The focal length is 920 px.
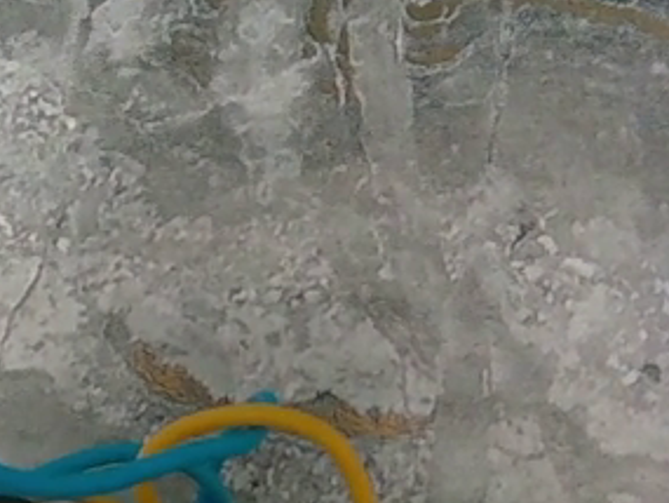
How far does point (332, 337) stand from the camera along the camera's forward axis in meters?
0.110

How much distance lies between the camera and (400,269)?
0.368 ft

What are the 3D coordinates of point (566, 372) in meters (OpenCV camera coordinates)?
(0.028, 0.014, 0.112)

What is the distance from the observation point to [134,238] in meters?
0.110

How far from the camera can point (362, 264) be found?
112 mm

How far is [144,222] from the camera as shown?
11.0 cm

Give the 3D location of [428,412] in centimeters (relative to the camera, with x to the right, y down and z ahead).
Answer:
(1.1, 1.9, 11.0)

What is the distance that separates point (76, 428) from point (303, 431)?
2.7 centimetres

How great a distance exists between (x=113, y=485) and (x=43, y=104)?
47 mm

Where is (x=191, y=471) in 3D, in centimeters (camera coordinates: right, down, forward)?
(-1.7, 2.5, 10.4)

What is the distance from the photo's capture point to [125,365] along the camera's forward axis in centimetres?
10.8

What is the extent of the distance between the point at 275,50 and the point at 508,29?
0.097 feet

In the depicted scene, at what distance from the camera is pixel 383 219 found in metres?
0.113

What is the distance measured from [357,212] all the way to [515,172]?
0.79 inches

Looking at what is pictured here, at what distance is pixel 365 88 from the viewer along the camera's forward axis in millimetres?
115

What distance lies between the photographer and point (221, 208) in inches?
4.38

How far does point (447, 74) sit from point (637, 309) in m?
0.037

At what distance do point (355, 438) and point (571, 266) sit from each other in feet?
0.110
